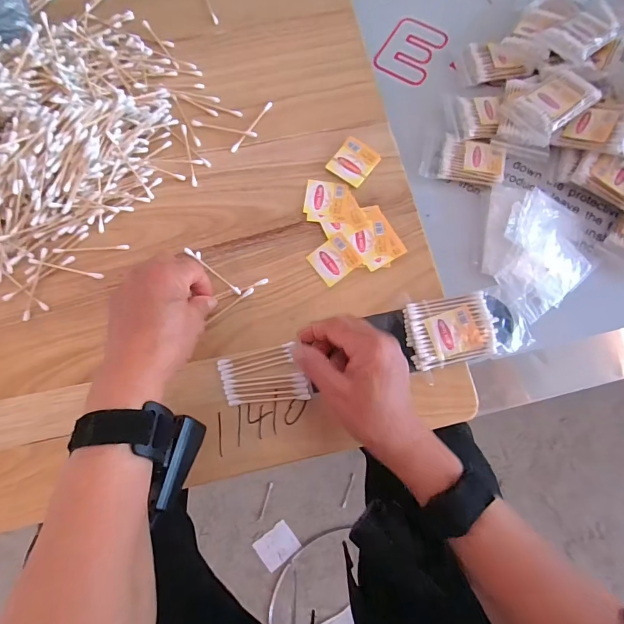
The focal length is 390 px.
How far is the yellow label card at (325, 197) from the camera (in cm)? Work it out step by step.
Endpoints: (305, 191), (349, 191)
Real span ≈ 4.5 cm
Apparent span = 349 − 305 = 44 px
Depth = focal length × real span ÷ apparent span = 390 × 4.5 ÷ 44 = 39.9 cm
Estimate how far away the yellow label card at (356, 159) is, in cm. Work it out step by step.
Endpoints: (367, 145), (340, 178)
Real span ≈ 4.5 cm
Apparent span = √((367 − 340)² + (178 − 145)²) = 43 px
Depth = focal length × real span ÷ apparent span = 390 × 4.5 ÷ 43 = 40.8 cm
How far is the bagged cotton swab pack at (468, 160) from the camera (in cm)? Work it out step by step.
Endpoints: (424, 155), (504, 168)
Real span ≈ 9.5 cm
Apparent span = √((504 − 424)² + (168 − 155)²) = 81 px
Depth = focal length × real span ÷ apparent span = 390 × 9.5 ÷ 81 = 45.7 cm
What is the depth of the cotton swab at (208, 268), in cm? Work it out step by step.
Endpoints: (185, 247), (241, 293)
Real span ≈ 6.9 cm
Apparent span = √((241 − 185)² + (293 − 247)²) = 72 px
Depth = focal length × real span ÷ apparent span = 390 × 6.9 ÷ 72 = 37.4 cm
